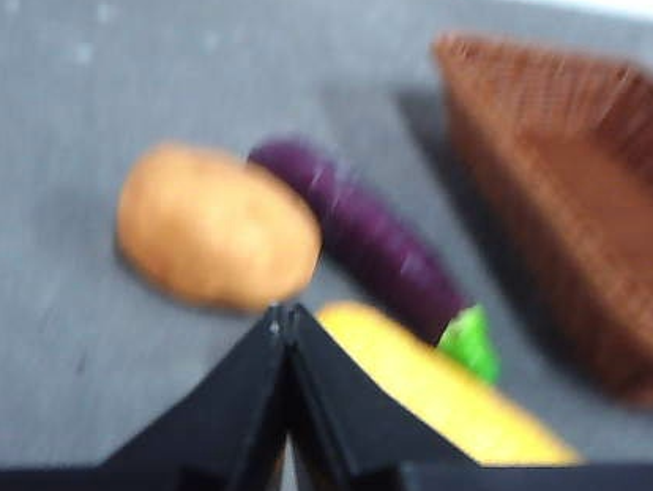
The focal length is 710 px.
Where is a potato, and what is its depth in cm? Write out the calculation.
Position in the image: (216, 229)
Endpoints: (121, 191), (313, 272)
Apparent span = sqrt((313 - 121)**2 + (272 - 191)**2) = 208 px
Physical span ~ 9.1 cm
Depth = focal length * physical span / apparent span = 710 * 9.1 / 208 = 31.1 cm
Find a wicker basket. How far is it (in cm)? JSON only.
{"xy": [641, 217], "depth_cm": 48.3}
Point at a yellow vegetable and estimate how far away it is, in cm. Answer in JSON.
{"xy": [483, 422], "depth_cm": 24.9}
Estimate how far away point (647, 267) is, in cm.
43.2
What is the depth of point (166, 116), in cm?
44.5
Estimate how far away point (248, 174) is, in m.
0.320
